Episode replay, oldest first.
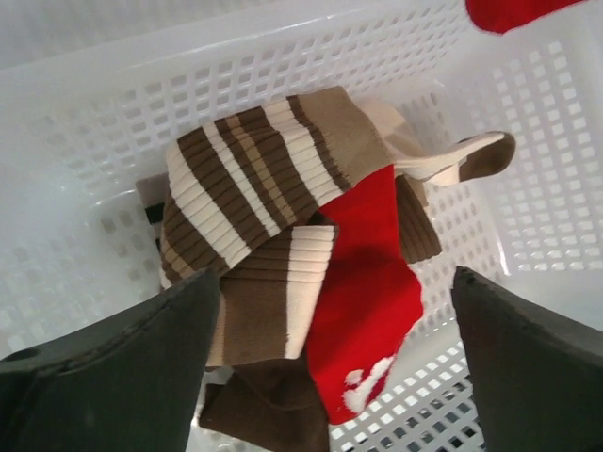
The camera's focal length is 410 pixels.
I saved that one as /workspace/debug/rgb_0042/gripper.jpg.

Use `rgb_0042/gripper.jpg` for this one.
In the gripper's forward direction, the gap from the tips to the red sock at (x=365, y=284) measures 0.046 m.
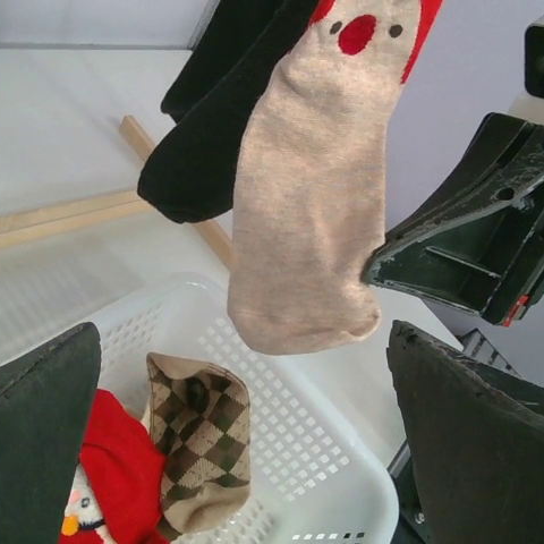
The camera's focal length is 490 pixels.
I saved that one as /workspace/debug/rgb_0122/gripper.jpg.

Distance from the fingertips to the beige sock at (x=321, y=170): 0.112 m.
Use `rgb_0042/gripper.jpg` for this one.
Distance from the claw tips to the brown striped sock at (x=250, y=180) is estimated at 0.089 m.
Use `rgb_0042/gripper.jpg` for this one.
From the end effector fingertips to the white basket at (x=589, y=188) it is 0.223 m.
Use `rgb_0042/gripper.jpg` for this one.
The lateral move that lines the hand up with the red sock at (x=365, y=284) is 0.017 m to the right.
